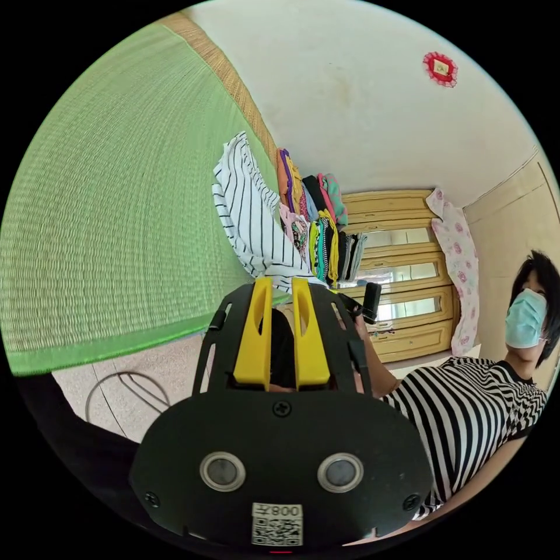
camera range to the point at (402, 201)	5.2 feet
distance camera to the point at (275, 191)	2.8 feet
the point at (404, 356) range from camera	5.5 feet
